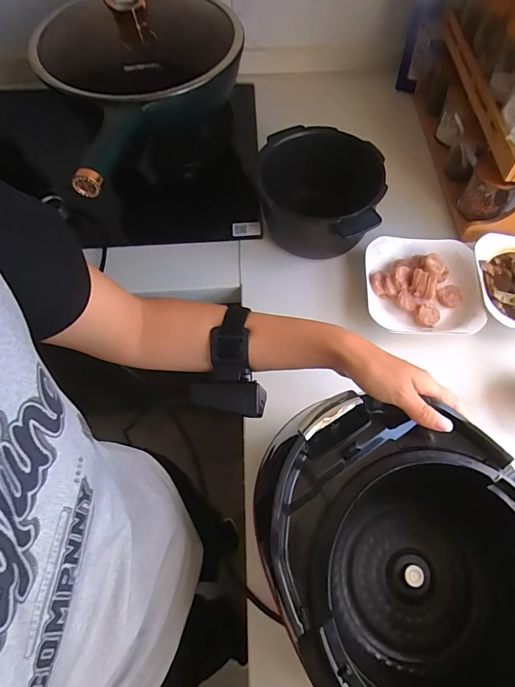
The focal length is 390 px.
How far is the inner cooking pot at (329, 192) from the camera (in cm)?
64.1
